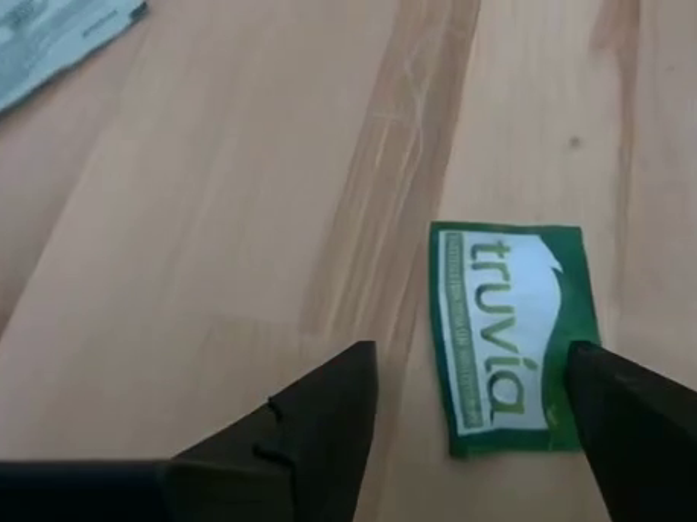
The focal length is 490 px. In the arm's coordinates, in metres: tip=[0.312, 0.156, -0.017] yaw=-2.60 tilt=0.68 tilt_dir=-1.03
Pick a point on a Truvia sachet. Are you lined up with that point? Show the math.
Truvia sachet: at (513, 341)
Spot straight below the gripper: (470, 358)
Offset right in the picture ~ 0.009 m
Offset up in the picture ~ 0.003 m
Picture right, in the arm's axes = (cos(yaw), sin(yaw)) = (cos(-2.60), sin(-2.60)) = (-0.857, -0.516)
Picture up, in the arm's axes = (-sin(yaw), cos(yaw)) = (0.516, -0.857)
Move = offset right * picture right + offset up * picture up = 0.009 * (-0.857, -0.516) + 0.003 * (0.516, -0.857) = (-0.006, -0.007) m
New position = tip + move = (0.312, 0.156) + (-0.006, -0.007) = (0.306, 0.149) m
Distance to move = sqrt((-0.006)**2 + (-0.007)**2) = 0.009 m
Lined up (within 0.02 m)? 0.009 < 0.02, so yes
